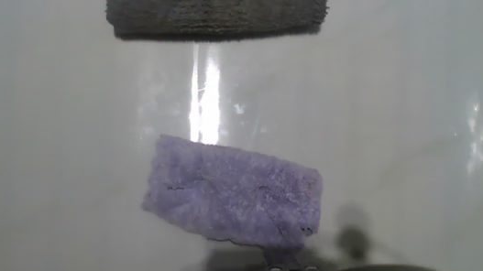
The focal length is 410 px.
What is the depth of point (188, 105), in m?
0.387
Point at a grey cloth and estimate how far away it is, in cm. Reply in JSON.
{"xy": [223, 17], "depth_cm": 35.7}
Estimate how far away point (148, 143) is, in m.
0.387
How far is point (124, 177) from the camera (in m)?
0.385
